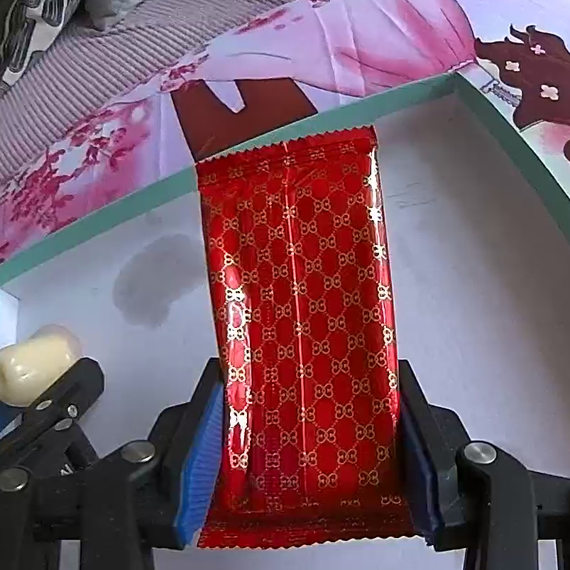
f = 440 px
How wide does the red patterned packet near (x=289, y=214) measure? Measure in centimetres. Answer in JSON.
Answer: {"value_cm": 4.2}
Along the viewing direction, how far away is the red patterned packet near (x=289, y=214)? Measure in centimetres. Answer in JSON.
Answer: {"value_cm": 10.9}
